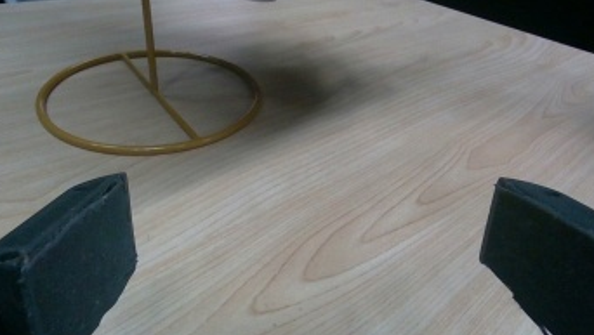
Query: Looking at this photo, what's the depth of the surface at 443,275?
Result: 17.5 cm
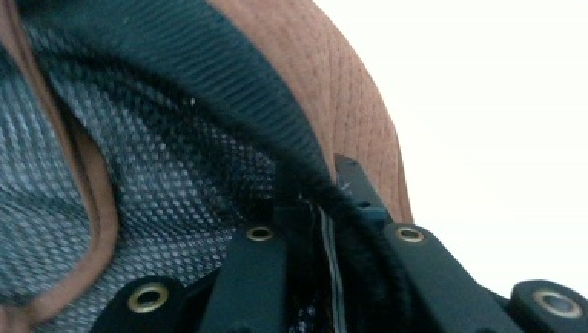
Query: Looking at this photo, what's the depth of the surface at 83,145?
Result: 10.5 cm
